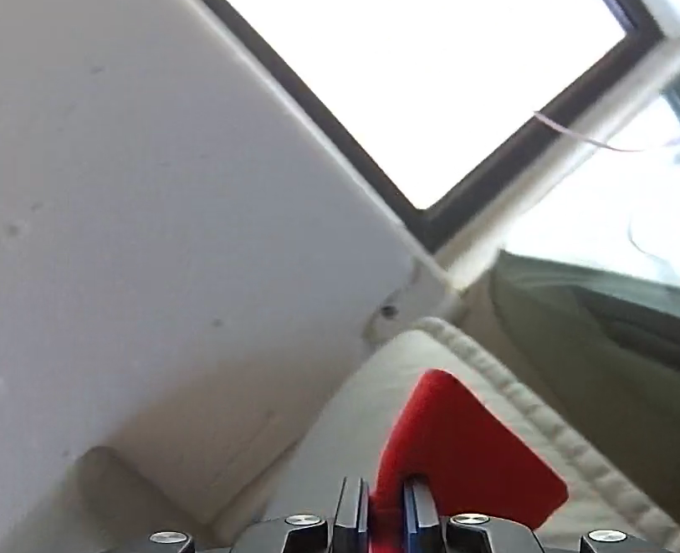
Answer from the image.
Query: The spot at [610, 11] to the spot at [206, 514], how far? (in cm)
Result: 79.3cm
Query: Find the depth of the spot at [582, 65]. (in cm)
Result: 73.8cm
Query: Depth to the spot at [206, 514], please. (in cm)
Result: 58.5cm
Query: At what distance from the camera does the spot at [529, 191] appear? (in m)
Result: 0.700m
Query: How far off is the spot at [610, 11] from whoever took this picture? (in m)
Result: 0.734m
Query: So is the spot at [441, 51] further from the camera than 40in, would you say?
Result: Nope
